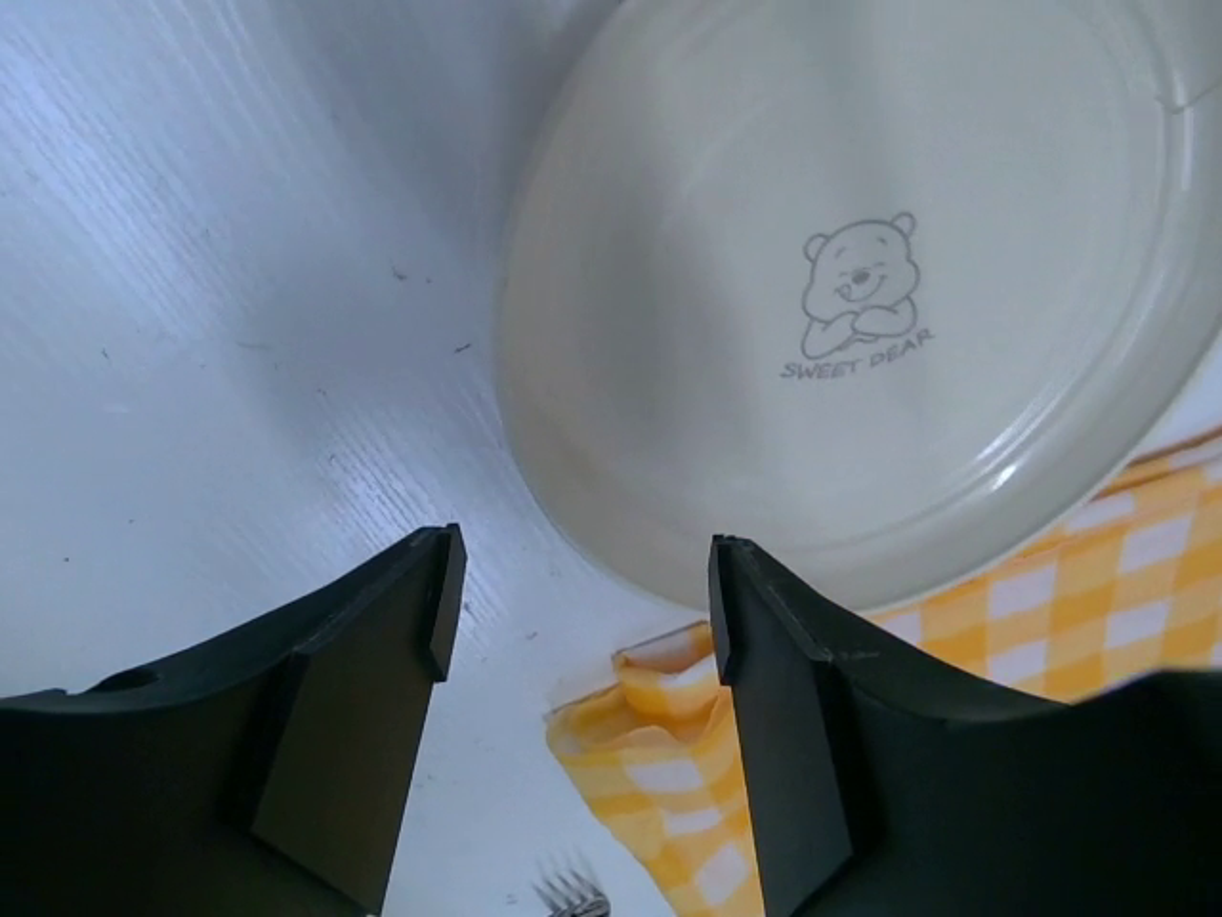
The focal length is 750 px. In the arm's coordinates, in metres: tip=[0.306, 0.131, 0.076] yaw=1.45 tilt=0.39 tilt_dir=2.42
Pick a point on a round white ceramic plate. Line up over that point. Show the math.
Round white ceramic plate: at (863, 281)
Going straight down, the gripper lands at: (535, 400)
Gap right in the picture ≈ 0.090 m
Gap up in the picture ≈ 0.028 m
Picture right, in the arm's axes = (cos(yaw), sin(yaw)) = (cos(1.45), sin(1.45)) = (0.121, 0.993)
Picture up, in the arm's axes = (-sin(yaw), cos(yaw)) = (-0.993, 0.121)
Move = gap right · picture right + gap up · picture up = 0.090 · (0.121, 0.993) + 0.028 · (-0.993, 0.121) = (-0.017, 0.093) m
New position = tip + move = (0.306, 0.131) + (-0.017, 0.093) = (0.289, 0.224) m
Length of the move = √((-0.017)² + 0.093²) = 0.095 m
Already lined up (within 0.02 m)? 0.095 ≥ 0.02, so no
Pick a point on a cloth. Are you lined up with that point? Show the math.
Cloth: at (1114, 597)
Going straight down, the gripper lands at: (535, 400)
Gap right in the picture ≈ 0.219 m
Gap up in the picture ≈ -0.103 m
Picture right, in the arm's axes = (cos(yaw), sin(yaw)) = (cos(1.45), sin(1.45)) = (0.121, 0.993)
Picture up, in the arm's axes = (-sin(yaw), cos(yaw)) = (-0.993, 0.121)
Move = gap right · picture right + gap up · picture up = 0.219 · (0.121, 0.993) + (-0.103) · (-0.993, 0.121) = (0.129, 0.205) m
New position = tip + move = (0.306, 0.131) + (0.129, 0.205) = (0.435, 0.336) m
Length of the move = √(0.129² + 0.205²) = 0.242 m
Lined up (within 0.02 m)? 0.242 ≥ 0.02, so no
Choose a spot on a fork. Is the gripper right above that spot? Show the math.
Fork: at (566, 889)
Going straight down, the gripper lands at: (535, 400)
Gap right in the picture ≈ 0.001 m
Gap up in the picture ≈ -0.260 m
Picture right, in the arm's axes = (cos(yaw), sin(yaw)) = (cos(1.45), sin(1.45)) = (0.121, 0.993)
Picture up, in the arm's axes = (-sin(yaw), cos(yaw)) = (-0.993, 0.121)
Move = gap right · picture right + gap up · picture up = 0.001 · (0.121, 0.993) + (-0.260) · (-0.993, 0.121) = (0.258, -0.030) m
New position = tip + move = (0.306, 0.131) + (0.258, -0.030) = (0.564, 0.101) m
Length of the move = √(0.258² + (-0.030)²) = 0.260 m
Lined up (within 0.02 m)? 0.260 ≥ 0.02, so no
